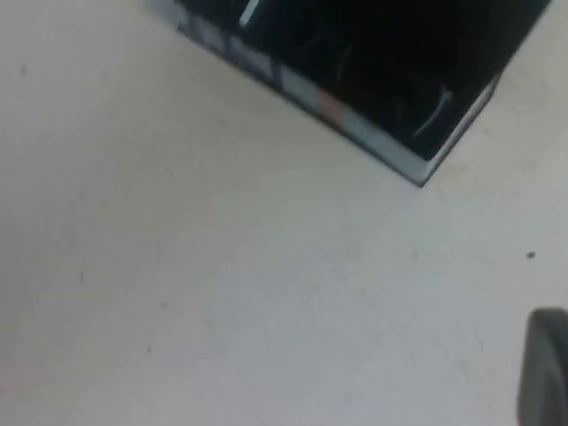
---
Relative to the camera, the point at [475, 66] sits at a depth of 15.4 inches.
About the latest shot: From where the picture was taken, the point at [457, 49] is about 15.5 inches away.
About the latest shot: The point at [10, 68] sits 18.4 inches from the camera.
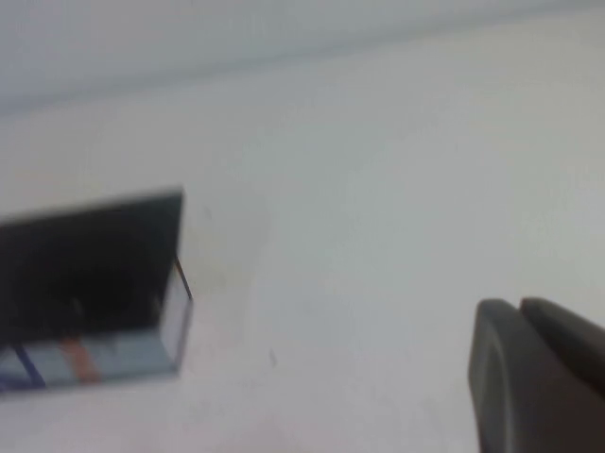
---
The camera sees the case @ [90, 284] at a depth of 14.1 inches.
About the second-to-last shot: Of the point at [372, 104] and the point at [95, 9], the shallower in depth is the point at [372, 104].
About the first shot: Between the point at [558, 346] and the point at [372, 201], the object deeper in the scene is the point at [372, 201].
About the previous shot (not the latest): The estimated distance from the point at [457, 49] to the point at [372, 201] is 3.6 inches.
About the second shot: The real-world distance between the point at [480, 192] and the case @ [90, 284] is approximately 11.0 inches.
